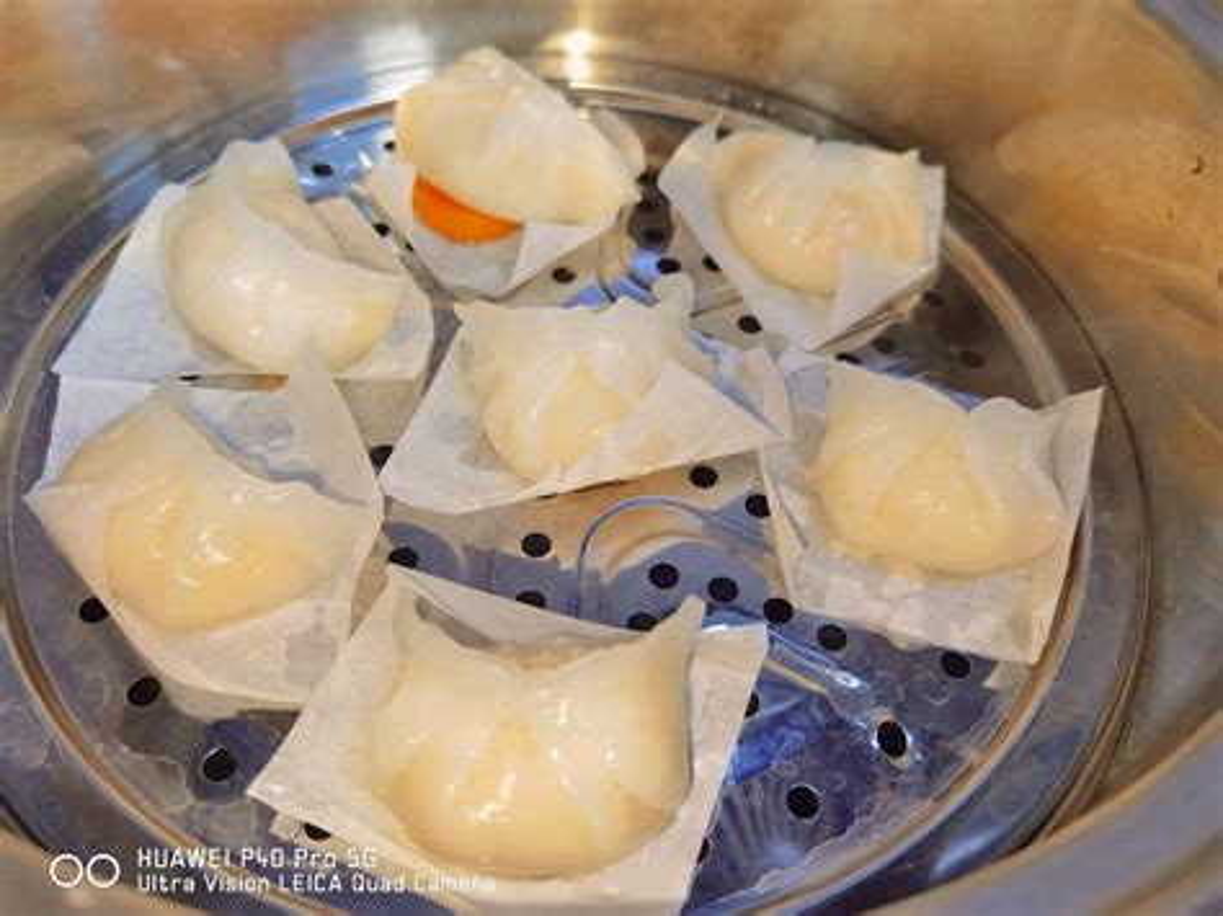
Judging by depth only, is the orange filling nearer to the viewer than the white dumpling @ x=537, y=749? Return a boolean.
False
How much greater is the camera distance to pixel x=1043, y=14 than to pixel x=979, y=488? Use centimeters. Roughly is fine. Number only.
7
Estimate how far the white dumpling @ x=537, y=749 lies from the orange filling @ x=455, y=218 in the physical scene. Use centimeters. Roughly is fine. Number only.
16
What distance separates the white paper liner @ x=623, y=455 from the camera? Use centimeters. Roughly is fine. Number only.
41
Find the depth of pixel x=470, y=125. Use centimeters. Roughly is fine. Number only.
47
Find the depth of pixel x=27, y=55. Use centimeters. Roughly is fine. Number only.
48
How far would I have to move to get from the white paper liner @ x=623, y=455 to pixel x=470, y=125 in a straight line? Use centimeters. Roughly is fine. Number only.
11
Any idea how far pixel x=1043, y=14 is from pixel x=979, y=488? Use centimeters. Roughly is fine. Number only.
14
